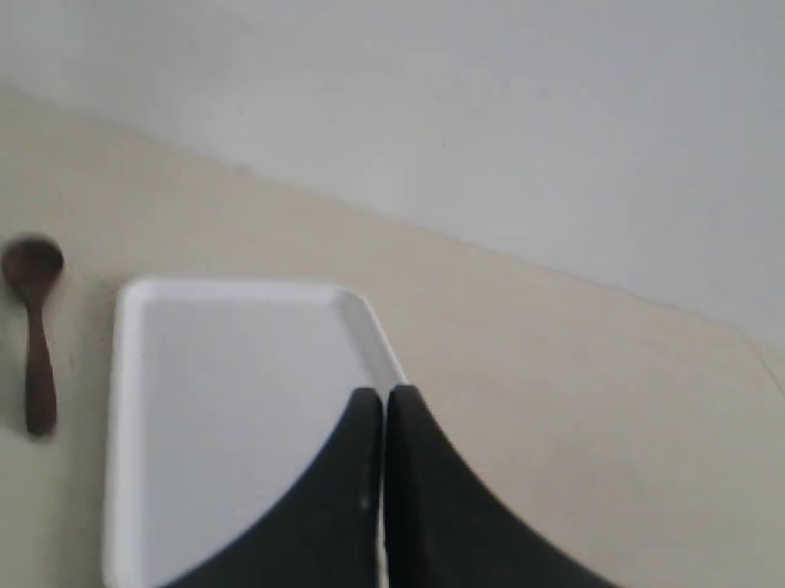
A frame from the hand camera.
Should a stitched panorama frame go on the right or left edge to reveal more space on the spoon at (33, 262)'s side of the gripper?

left

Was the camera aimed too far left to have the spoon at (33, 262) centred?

no

